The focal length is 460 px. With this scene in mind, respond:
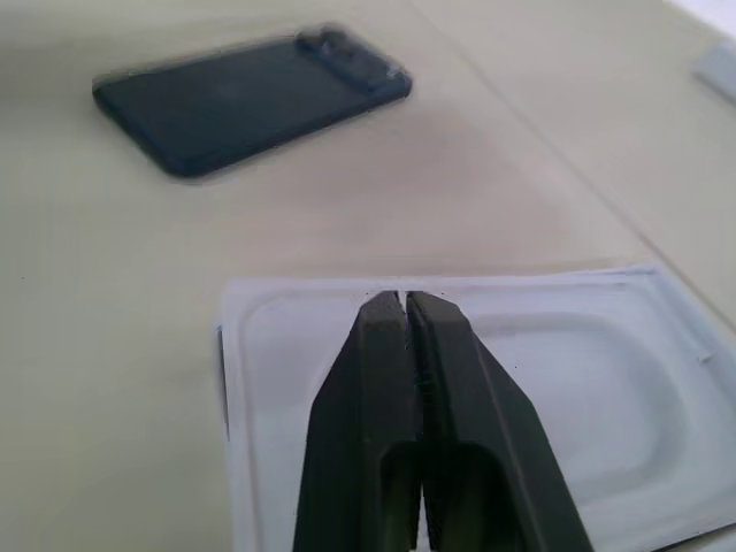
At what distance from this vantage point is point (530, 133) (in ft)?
0.984

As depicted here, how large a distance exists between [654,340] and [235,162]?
0.199 metres

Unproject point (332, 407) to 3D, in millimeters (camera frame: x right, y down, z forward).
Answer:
(-4, 19, 64)

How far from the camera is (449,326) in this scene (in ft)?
0.243

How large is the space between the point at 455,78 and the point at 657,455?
10.62 inches

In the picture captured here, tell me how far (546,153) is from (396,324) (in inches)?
10.00

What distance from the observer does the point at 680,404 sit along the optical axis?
16.5 cm

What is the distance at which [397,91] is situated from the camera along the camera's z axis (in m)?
0.284

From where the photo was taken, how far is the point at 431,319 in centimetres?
7.5

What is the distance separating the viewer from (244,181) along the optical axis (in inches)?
8.82

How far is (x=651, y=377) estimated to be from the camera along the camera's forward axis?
17.1 cm

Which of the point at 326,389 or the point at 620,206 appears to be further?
the point at 620,206

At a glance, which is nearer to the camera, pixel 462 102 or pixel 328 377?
pixel 328 377

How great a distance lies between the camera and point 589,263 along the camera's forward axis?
226mm

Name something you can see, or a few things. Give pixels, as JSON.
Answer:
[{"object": "white insert", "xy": [552, 381]}]

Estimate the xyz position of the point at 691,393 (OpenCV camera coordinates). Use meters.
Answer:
(0.123, 0.045, 0.168)

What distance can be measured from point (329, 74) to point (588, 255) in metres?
0.180
